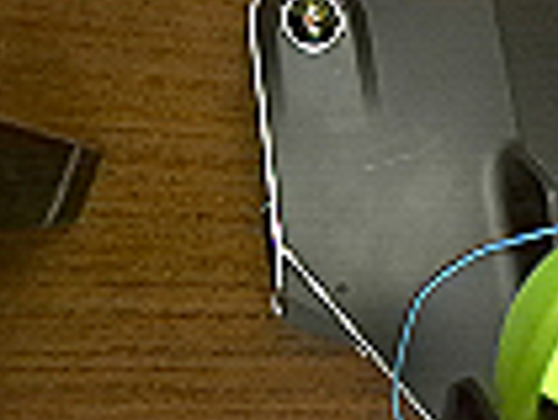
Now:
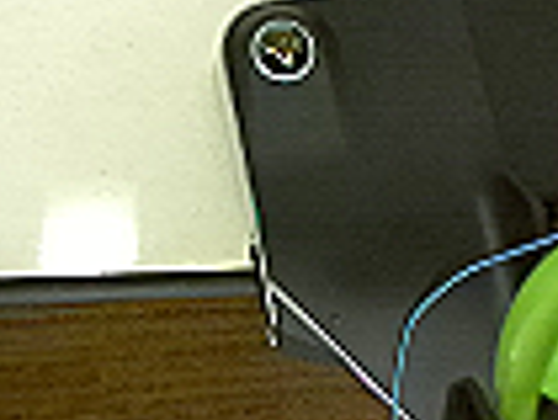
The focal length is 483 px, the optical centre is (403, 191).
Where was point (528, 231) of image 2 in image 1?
[541, 218]
